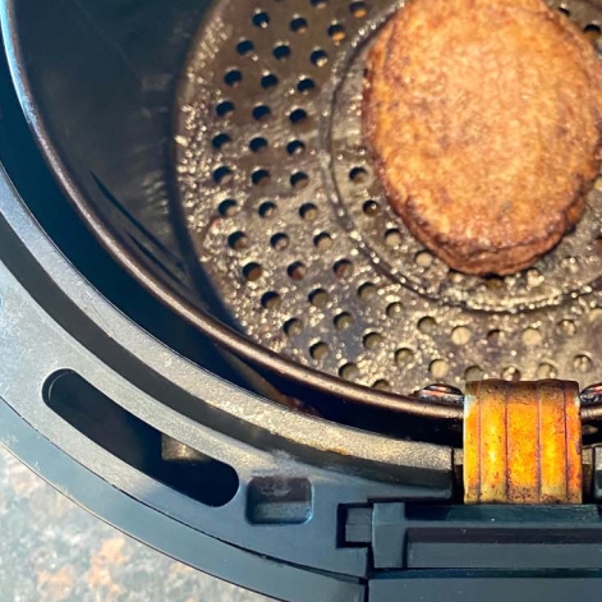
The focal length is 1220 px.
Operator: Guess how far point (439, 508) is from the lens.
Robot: 0.248 m
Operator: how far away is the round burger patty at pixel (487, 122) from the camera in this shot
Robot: 0.370 m
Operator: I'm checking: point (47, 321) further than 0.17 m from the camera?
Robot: Yes
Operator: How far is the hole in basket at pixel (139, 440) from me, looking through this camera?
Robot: 0.272 m
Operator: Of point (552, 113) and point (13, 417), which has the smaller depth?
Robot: Point (13, 417)
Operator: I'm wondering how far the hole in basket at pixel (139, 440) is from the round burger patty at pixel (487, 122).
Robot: 0.154 m
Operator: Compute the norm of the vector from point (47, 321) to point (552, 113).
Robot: 0.173 m
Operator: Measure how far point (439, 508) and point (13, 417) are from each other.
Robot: 0.091 m
